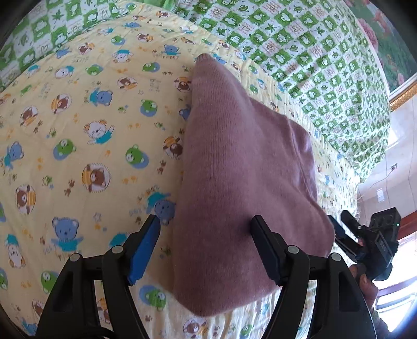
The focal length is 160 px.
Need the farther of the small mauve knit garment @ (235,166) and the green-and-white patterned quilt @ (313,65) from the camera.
the green-and-white patterned quilt

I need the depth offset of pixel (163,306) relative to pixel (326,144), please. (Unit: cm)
about -36.6 centimetres

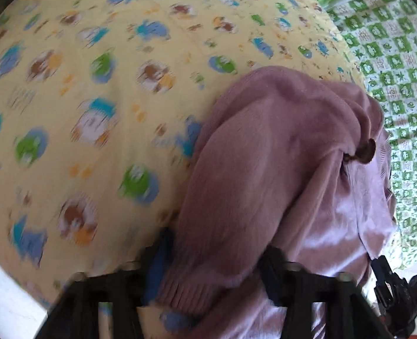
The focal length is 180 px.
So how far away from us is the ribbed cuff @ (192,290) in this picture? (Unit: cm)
about 10.1 centimetres

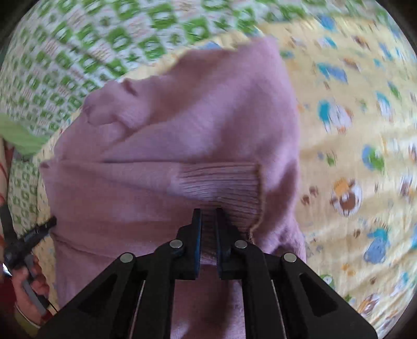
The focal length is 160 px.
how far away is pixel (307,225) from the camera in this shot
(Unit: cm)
about 10.8 centimetres

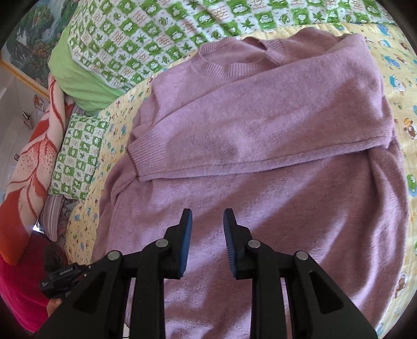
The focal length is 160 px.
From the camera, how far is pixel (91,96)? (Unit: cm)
about 46.6 centimetres

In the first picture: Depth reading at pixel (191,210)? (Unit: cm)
about 12.9 centimetres

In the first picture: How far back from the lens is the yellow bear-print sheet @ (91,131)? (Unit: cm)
about 14.4 centimetres

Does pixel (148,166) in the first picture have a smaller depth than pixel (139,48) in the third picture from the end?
no

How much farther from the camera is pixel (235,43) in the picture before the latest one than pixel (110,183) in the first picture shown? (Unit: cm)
3.3 centimetres

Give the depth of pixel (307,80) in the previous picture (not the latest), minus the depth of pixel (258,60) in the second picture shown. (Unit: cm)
-6.6 centimetres

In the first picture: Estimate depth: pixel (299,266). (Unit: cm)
about 5.8 centimetres

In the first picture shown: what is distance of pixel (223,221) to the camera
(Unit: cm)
about 12.1 centimetres

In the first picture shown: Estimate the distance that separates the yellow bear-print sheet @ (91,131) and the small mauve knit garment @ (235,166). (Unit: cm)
about 16.0 centimetres

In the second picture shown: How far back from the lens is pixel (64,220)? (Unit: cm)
about 9.0 centimetres

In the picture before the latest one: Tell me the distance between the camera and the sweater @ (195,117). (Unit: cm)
about 12.1 centimetres

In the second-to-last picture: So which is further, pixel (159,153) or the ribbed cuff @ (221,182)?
pixel (159,153)

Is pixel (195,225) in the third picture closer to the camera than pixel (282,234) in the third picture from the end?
yes

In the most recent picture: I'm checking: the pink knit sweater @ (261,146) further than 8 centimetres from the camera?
yes

